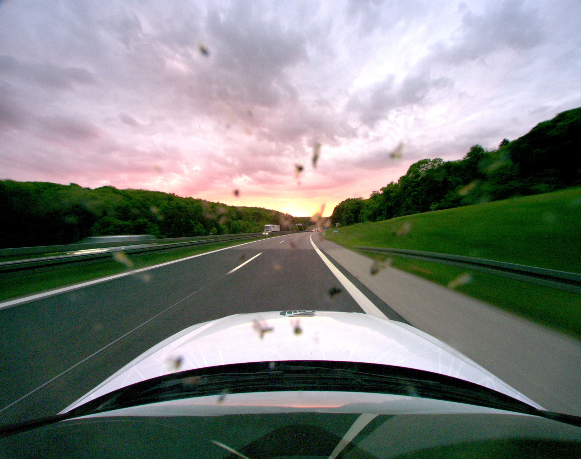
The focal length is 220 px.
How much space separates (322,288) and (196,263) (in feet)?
24.9

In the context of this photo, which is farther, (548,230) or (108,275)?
(108,275)

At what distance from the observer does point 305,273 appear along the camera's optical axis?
301 inches

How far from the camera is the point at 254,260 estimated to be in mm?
11199

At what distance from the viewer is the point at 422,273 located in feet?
22.1

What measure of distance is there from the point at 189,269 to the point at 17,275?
4466 millimetres

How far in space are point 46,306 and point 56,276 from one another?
3252 millimetres

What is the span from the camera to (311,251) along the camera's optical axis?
616 inches

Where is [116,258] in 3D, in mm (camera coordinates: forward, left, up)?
(8667, 7090, -1208)

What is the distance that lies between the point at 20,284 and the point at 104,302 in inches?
142

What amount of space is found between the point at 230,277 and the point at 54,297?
423 cm

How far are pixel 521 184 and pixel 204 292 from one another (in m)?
81.6

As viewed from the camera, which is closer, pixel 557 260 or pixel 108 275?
pixel 557 260

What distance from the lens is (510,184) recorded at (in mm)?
60145

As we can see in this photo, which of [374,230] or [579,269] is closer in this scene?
[579,269]

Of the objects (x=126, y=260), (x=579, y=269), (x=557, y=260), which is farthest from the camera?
(x=126, y=260)

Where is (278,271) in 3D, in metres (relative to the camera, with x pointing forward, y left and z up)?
(8.16, 0.60, -1.62)

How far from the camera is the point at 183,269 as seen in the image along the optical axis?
9190 mm

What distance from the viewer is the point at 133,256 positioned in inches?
377

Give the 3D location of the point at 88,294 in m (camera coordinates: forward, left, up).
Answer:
(5.66, 5.37, -1.69)

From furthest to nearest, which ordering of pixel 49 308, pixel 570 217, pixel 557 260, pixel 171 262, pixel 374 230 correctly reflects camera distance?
1. pixel 374 230
2. pixel 171 262
3. pixel 570 217
4. pixel 557 260
5. pixel 49 308

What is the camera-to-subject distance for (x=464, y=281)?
5.51 m

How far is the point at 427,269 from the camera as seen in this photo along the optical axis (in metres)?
6.88
